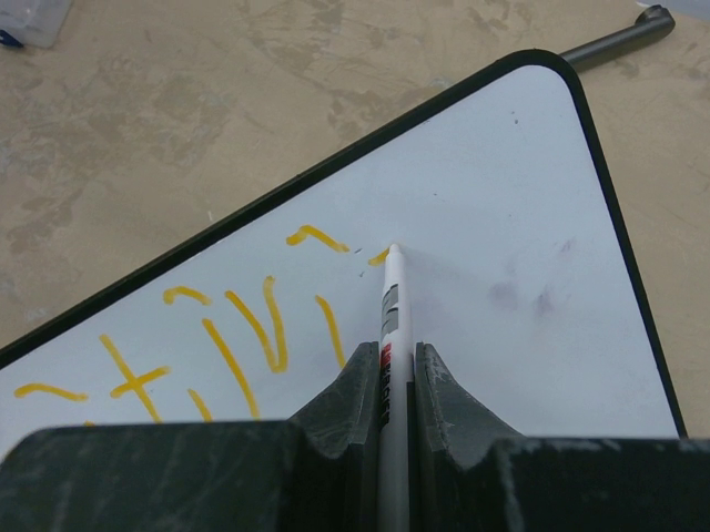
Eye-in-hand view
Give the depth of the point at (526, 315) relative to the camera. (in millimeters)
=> about 212 mm
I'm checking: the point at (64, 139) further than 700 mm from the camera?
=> no
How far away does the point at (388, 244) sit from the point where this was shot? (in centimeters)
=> about 19.4 cm
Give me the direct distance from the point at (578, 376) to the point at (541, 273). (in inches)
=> about 2.4 in
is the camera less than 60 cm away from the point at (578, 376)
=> yes
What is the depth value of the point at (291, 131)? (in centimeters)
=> about 42.5 cm
